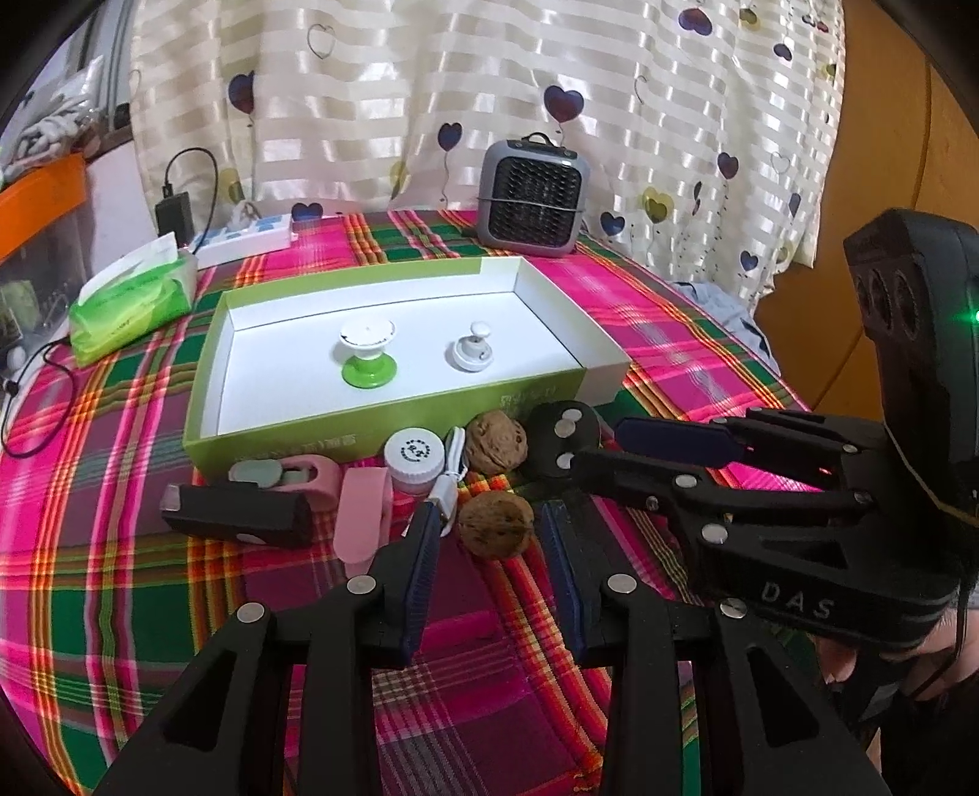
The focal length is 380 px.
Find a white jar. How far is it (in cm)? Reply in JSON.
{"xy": [414, 455], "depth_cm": 16.1}
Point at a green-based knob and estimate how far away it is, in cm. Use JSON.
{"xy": [367, 352], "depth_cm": 20.4}
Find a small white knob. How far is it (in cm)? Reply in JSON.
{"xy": [473, 349], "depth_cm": 22.7}
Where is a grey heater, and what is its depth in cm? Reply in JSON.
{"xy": [532, 206], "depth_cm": 36.3}
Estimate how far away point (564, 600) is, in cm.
8.1
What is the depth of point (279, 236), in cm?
34.3
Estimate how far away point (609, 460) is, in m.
0.13
